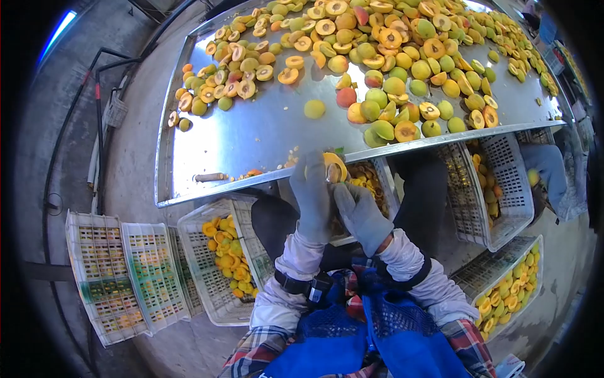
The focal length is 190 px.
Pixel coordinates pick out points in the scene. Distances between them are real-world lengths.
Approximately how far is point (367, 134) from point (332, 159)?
0.216 m

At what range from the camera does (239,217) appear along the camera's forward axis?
0.705 meters

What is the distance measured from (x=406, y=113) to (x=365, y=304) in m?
0.416

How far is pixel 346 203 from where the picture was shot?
0.277 metres

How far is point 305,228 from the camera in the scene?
0.965 feet

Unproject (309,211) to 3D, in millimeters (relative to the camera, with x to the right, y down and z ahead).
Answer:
(2, 38, 286)

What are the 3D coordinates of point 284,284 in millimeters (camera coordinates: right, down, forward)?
(-43, 174, 310)

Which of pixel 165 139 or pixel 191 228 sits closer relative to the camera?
pixel 165 139

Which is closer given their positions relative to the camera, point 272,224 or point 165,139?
point 272,224

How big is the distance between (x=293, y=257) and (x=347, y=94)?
16.79 inches

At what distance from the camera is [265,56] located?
1.780 feet

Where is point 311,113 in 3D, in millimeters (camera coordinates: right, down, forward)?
(8, -197, 503)

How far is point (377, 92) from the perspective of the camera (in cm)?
44.5

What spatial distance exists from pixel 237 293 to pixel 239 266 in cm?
16.2

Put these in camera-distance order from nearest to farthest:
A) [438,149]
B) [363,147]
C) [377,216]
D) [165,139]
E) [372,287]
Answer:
[377,216]
[372,287]
[363,147]
[165,139]
[438,149]

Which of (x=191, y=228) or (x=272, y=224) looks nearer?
(x=272, y=224)

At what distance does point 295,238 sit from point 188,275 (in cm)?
84.9

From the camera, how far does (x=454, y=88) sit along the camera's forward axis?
0.396 meters

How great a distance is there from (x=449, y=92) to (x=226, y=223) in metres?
1.054

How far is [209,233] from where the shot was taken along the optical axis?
0.862m

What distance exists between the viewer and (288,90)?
1.783ft

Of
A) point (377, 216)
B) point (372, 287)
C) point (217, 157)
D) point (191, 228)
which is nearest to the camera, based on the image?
point (377, 216)

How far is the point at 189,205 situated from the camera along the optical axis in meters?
1.036
